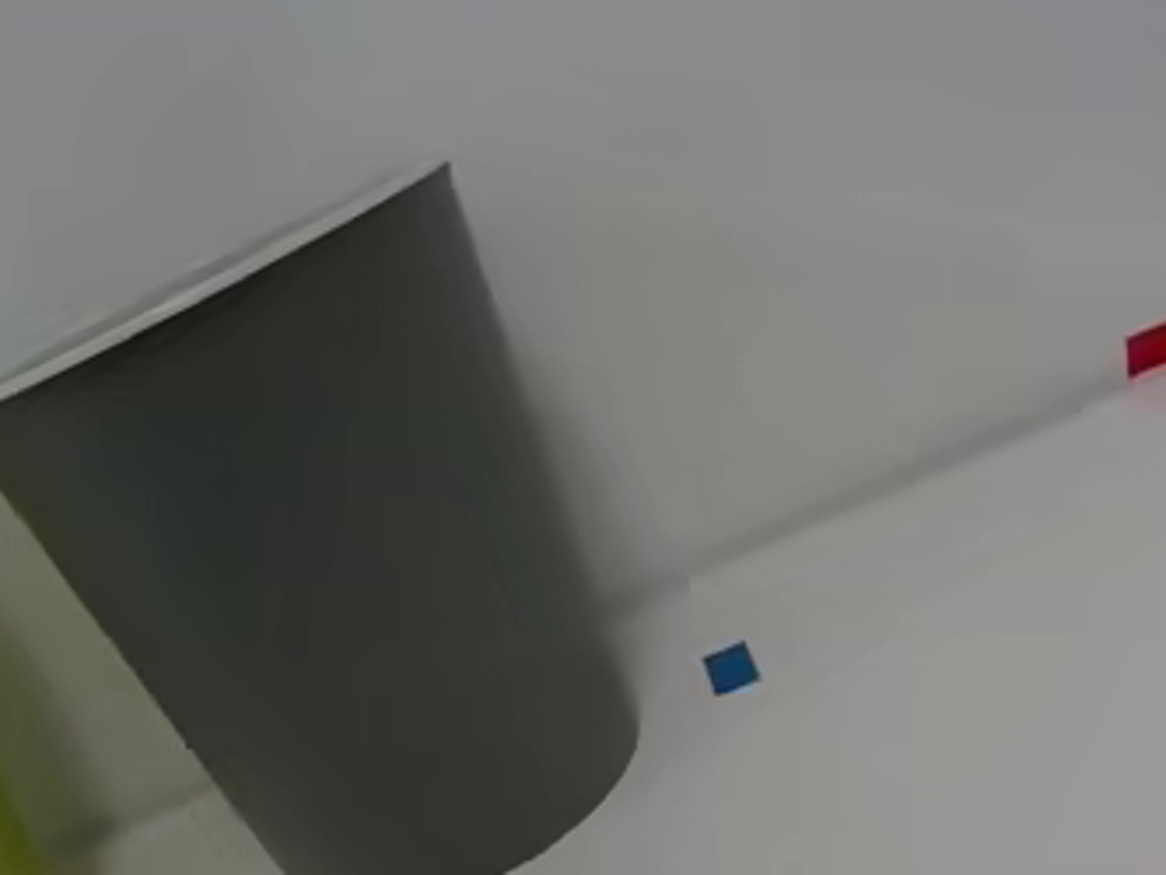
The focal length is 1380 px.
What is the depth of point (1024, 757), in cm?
41.6
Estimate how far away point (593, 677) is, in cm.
51.1
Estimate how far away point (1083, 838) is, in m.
0.37
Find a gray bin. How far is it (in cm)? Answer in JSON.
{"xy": [330, 516], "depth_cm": 43.5}
